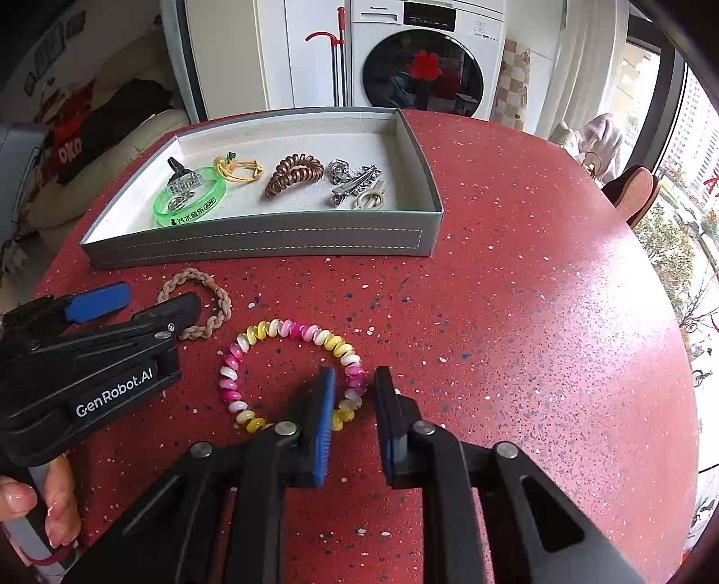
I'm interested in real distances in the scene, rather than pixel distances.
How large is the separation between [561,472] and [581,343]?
0.285ft

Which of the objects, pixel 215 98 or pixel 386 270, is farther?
pixel 215 98

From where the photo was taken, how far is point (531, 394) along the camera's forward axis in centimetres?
12.3

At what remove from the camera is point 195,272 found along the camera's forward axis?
0.531 ft

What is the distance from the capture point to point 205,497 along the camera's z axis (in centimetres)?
5.0

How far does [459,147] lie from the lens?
0.900 feet

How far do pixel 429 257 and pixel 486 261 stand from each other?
42 millimetres

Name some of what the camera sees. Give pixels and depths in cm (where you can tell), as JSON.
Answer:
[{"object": "grey tray", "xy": [269, 242], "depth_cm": 16.2}, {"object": "beaded bracelet", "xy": [292, 330]}, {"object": "round red speckled table", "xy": [516, 292], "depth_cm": 15.9}]

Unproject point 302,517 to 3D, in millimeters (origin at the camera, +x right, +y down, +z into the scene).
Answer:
(-22, 93, 95)

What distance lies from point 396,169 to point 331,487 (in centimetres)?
24.4

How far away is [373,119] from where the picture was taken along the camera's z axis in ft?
0.877

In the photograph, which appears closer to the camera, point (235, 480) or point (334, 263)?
point (235, 480)

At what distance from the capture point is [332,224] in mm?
151

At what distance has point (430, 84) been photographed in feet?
2.669

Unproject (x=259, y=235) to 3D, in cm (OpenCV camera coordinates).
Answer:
(-5.6, -4.3, 15.6)

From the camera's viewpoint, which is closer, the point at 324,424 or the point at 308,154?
the point at 324,424

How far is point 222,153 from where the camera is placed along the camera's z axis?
0.886 feet

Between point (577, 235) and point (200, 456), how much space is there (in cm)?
31.4
